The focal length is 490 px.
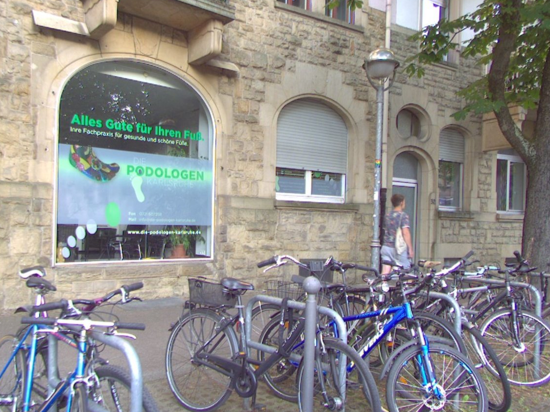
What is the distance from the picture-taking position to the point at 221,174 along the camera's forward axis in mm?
8577

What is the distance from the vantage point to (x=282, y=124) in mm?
9661

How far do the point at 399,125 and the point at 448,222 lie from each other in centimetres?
254

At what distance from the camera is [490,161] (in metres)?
13.0

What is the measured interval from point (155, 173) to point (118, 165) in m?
0.64

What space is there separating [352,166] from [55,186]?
20.4 feet

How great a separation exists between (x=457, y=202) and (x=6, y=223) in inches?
430

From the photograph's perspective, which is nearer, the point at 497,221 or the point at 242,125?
the point at 242,125

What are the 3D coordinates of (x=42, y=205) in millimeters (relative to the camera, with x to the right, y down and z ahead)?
(-3214, -15, 6415)

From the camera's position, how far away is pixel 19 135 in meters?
6.26

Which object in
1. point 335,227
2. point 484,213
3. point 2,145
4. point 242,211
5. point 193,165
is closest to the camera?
point 2,145

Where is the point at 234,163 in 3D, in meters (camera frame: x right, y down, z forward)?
(-0.74, -0.73, 8.76)

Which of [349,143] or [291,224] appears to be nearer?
[291,224]

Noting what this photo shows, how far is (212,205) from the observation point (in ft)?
27.8

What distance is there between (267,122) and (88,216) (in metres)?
3.84

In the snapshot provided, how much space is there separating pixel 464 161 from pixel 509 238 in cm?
230

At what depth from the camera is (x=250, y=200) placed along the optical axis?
29.3ft

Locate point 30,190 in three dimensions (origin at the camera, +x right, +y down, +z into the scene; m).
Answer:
(-3.33, -0.21, 6.29)

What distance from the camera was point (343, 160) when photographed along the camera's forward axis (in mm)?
10617

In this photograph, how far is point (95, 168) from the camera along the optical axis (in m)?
7.02

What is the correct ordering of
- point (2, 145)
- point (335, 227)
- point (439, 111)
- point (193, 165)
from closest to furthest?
point (2, 145) → point (193, 165) → point (335, 227) → point (439, 111)

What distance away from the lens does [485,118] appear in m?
13.0

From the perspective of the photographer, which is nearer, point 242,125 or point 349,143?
point 242,125
